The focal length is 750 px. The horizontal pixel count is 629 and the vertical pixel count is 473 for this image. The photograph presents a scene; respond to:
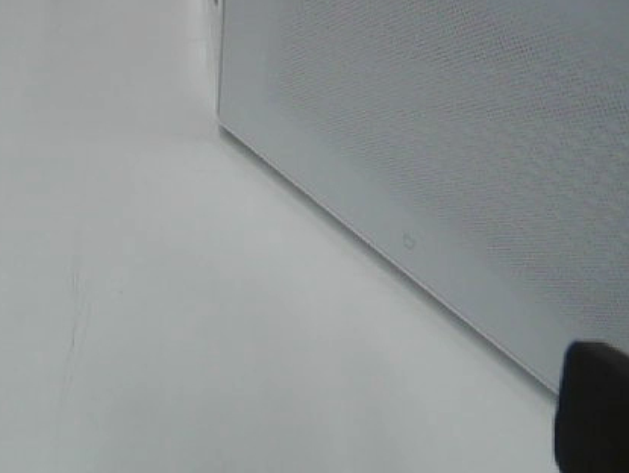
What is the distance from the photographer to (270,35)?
440 millimetres

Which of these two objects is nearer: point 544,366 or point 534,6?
point 534,6

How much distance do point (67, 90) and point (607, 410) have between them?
522mm

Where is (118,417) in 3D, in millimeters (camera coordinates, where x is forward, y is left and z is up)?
(391, 103, -95)

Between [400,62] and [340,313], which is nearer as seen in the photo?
[400,62]

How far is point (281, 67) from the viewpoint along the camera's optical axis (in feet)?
1.467

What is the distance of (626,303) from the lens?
0.353 meters

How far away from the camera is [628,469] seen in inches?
4.18

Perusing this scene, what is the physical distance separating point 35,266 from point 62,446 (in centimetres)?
12.1

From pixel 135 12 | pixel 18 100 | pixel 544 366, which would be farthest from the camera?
pixel 135 12

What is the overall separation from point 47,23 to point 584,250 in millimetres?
468

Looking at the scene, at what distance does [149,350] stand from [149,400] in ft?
0.102

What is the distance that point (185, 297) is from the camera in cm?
44.6

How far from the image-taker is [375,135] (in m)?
0.420

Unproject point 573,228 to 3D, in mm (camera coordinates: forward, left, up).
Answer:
(353, -118, 4)

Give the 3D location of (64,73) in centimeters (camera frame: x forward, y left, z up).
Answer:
(57.0, 19.5, 12.7)

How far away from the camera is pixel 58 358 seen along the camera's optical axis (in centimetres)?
40.9

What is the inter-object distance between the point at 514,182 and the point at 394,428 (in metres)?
0.145

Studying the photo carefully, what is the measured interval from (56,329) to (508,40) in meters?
0.284

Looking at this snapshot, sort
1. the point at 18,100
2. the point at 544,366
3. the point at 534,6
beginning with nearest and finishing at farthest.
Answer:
the point at 534,6
the point at 544,366
the point at 18,100

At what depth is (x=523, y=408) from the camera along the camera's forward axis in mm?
425

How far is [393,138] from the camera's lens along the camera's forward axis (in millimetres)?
409
